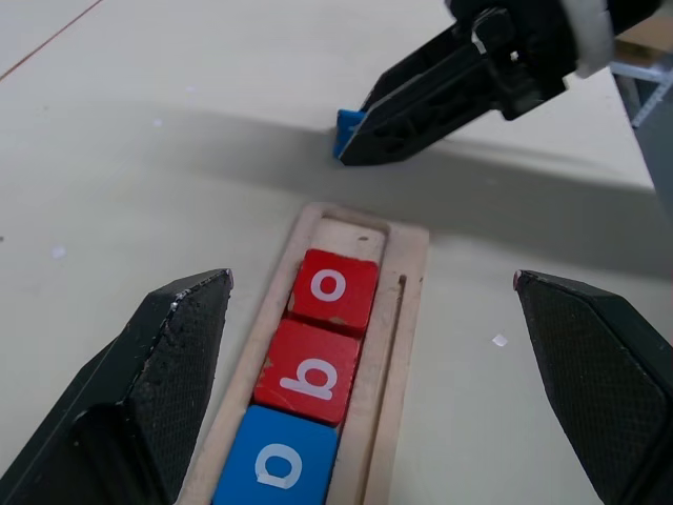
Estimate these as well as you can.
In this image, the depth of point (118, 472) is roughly 6.0 centimetres.
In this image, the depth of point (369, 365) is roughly 15.4 centimetres.
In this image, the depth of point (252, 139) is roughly 22.1 centimetres.
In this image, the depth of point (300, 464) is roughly 12.8 centimetres.
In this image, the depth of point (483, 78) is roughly 15.8 centimetres.
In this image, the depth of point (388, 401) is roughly 14.7 centimetres.
